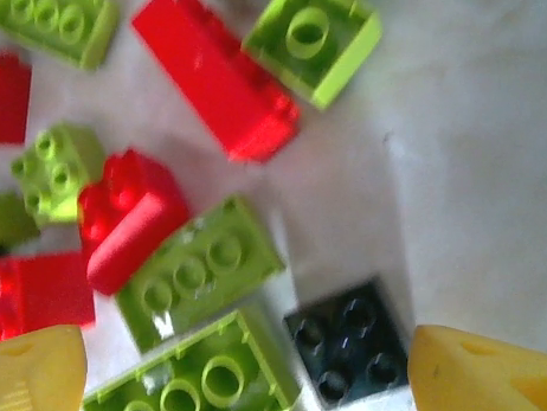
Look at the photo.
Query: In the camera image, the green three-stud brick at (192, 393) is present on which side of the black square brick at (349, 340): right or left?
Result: left
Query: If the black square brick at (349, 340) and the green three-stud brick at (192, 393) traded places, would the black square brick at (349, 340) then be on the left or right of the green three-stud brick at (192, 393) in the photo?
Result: left
